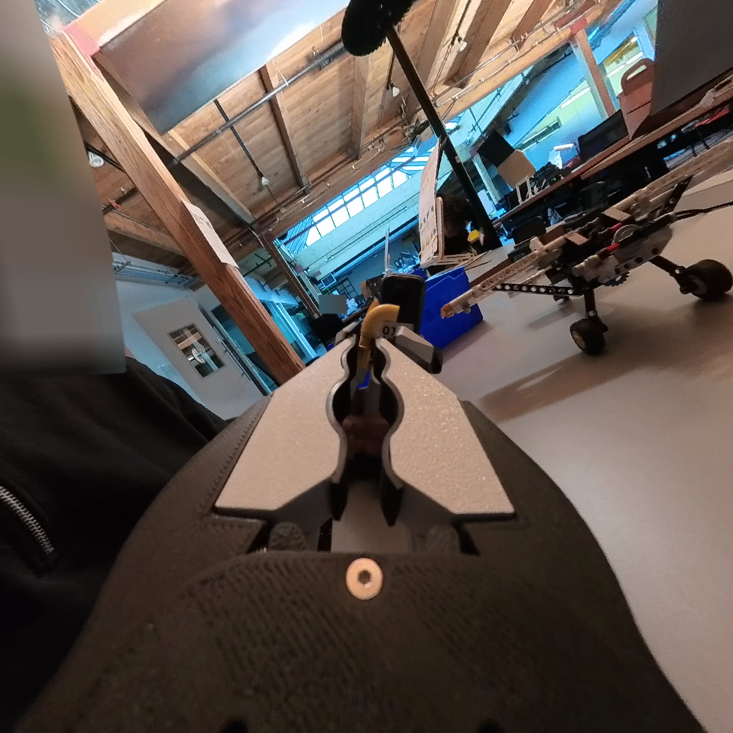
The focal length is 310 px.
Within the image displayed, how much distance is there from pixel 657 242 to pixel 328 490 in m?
0.295

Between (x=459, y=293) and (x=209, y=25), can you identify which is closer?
(x=459, y=293)

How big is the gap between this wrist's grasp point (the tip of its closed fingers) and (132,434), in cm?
28.7

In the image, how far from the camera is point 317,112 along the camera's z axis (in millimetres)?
4404

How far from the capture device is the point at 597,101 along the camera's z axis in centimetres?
499.0

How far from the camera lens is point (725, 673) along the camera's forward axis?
0.092m

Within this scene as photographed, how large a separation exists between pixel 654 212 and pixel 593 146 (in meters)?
3.363

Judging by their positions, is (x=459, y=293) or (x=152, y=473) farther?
(x=459, y=293)

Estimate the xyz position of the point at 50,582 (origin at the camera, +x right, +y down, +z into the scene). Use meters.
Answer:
(-0.196, 0.134, 0.191)

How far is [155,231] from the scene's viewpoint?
4326 mm

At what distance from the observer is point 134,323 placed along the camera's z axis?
3.967 m

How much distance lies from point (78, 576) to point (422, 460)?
0.877 feet

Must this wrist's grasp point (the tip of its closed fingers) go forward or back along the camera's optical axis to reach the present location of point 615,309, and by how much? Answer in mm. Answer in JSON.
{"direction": "forward", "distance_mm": 165}

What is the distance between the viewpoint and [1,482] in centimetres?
20.4

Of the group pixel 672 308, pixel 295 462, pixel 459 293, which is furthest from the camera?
pixel 459 293

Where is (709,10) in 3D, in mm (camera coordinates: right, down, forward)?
(320, -332, 287)

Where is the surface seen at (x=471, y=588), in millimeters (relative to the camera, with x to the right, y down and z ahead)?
(17, 35, 49)

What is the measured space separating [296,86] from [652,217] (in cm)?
487.1

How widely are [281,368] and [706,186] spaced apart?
189.4 cm

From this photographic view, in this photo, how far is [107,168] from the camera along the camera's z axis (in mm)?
3094

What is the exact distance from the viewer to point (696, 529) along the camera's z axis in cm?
12.5

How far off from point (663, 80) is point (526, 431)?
0.428 m

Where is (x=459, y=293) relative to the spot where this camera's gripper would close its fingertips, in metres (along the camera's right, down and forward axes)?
(0.160, -0.112, 0.379)

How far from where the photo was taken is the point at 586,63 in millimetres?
4904

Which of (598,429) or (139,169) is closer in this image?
(598,429)

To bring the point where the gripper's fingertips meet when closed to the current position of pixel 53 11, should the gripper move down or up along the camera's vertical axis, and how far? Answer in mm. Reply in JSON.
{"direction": "up", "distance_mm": 1611}

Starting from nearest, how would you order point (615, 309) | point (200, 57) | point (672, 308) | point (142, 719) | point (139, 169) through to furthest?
point (142, 719)
point (672, 308)
point (615, 309)
point (139, 169)
point (200, 57)
